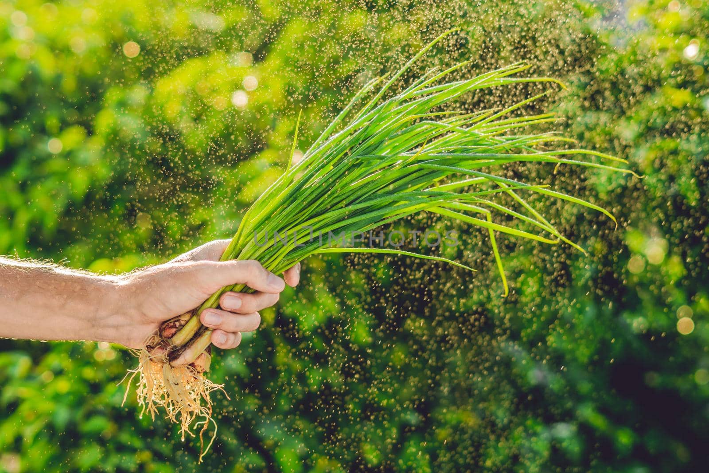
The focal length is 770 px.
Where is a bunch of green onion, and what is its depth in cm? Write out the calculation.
Pixel: (391, 189)
Edges: (142, 373), (557, 83)
Apparent size = √((557 - 142)² + (373 - 83)²) = 506 px
True size ≈ 34.0 cm
Distance from the camera = focal length · true size / apparent size = 770 · 34.0 / 506 = 51.7 cm
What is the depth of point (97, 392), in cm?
74.2
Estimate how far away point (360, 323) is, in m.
0.743
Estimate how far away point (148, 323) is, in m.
0.564
